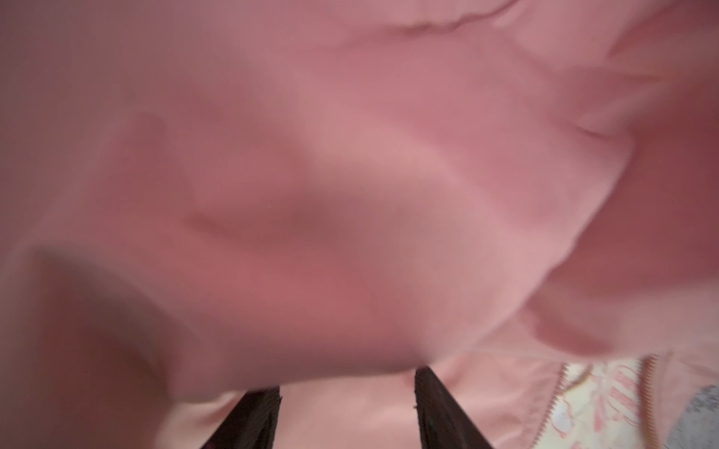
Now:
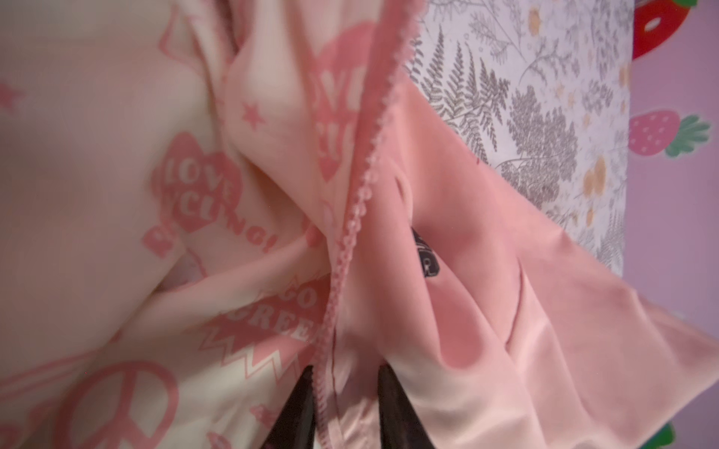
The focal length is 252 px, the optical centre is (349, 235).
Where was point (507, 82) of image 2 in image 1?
out of view
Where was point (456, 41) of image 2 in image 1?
out of view
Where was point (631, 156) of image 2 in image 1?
out of view
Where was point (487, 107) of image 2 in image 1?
out of view
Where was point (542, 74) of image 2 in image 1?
out of view
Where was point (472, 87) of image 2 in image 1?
out of view
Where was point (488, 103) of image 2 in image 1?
out of view
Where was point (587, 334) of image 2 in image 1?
out of view
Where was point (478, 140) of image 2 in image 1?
out of view
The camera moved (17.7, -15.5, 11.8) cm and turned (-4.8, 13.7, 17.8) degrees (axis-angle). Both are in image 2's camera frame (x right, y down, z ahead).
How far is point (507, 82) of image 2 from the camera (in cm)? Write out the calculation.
Same point in image 1: out of view, so can't triangulate
Depth by eye ≈ 19.8 cm
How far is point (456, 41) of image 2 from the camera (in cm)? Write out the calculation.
Same point in image 1: out of view, so can't triangulate
Depth by eye ≈ 16.4 cm
